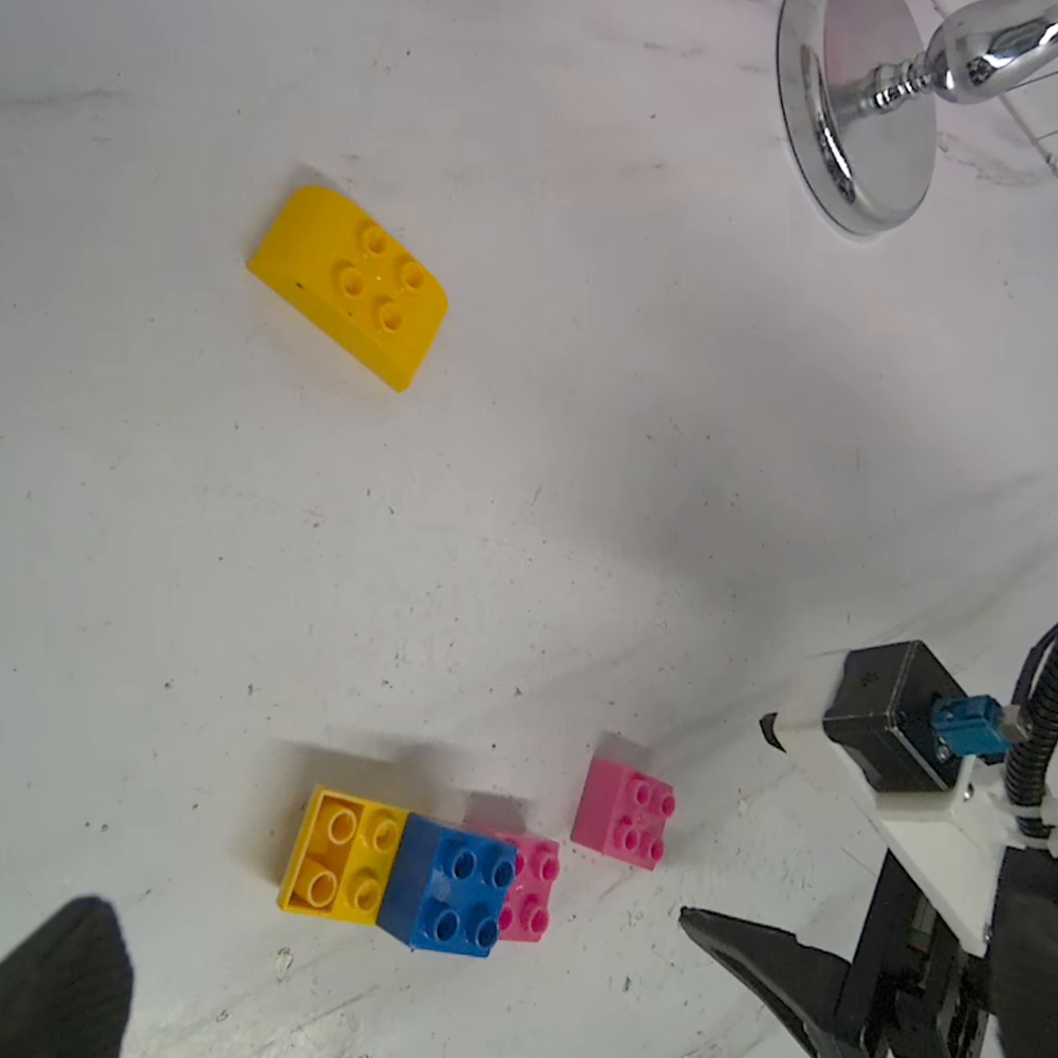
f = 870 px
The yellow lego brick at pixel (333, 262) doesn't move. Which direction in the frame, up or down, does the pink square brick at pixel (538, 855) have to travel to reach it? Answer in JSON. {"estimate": "up"}
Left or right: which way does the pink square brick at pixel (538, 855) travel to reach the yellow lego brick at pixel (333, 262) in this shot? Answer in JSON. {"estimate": "left"}
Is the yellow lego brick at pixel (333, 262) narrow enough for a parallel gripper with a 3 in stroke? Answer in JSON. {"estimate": true}
